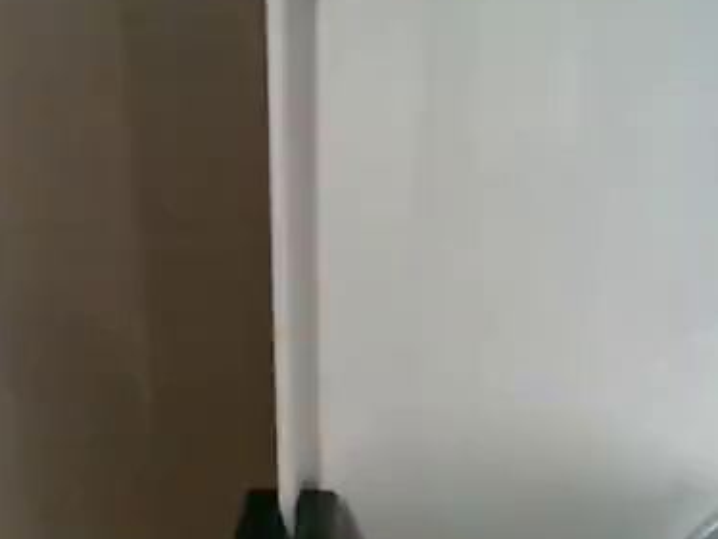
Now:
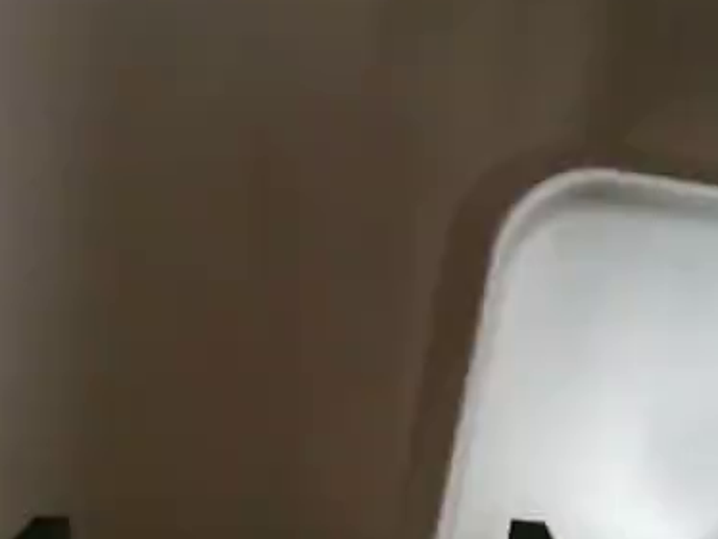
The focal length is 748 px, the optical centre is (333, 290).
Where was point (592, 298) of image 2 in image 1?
out of view
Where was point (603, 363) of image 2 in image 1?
out of view
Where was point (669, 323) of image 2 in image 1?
out of view
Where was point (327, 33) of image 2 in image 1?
out of view
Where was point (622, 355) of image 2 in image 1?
out of view
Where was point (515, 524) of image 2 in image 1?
on the gripper
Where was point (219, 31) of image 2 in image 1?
out of view
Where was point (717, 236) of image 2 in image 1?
out of view
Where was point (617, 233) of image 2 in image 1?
out of view
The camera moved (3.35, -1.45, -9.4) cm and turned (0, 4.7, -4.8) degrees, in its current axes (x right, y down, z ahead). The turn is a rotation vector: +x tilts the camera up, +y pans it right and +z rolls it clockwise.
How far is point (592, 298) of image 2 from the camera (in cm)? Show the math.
Same point in image 1: out of view, so can't triangulate
Depth by eye ~ 27.4 cm
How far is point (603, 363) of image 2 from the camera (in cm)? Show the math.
Same point in image 1: out of view, so can't triangulate
Depth by eye ~ 28.1 cm
